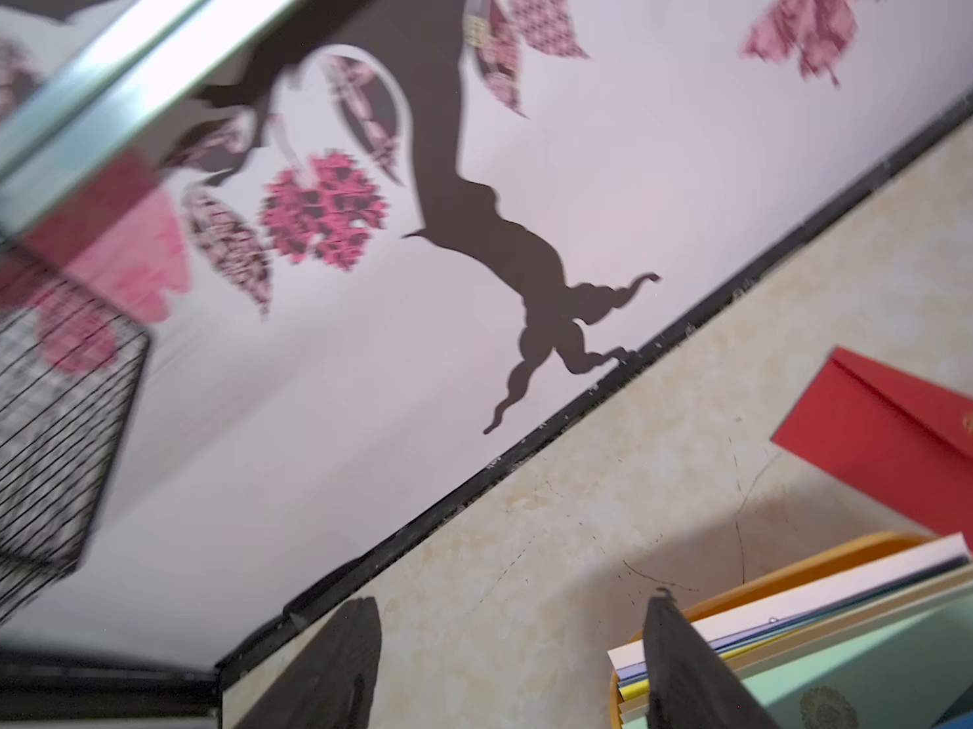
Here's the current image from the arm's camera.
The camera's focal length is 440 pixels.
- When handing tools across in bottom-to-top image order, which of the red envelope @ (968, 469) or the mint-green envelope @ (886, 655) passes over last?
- the red envelope
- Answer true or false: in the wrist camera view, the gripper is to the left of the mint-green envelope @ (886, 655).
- true
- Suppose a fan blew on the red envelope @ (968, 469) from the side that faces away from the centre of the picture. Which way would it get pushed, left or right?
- left
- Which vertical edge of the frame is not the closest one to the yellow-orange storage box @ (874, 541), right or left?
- left
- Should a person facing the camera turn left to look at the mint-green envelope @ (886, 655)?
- yes
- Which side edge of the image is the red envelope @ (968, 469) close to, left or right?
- right
